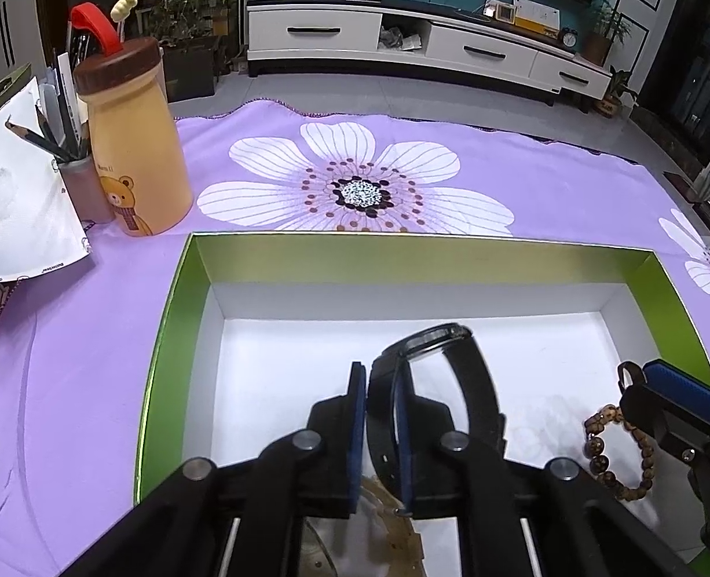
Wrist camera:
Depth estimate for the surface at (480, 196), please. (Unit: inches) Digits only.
11.9
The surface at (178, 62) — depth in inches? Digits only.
45.8
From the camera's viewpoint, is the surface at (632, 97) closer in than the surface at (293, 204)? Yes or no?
No
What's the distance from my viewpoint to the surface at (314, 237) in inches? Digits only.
6.1
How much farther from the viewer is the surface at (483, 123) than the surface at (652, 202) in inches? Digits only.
39.9
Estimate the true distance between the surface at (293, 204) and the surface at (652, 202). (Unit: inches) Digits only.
18.6
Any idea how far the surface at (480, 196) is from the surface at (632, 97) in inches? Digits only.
109.2
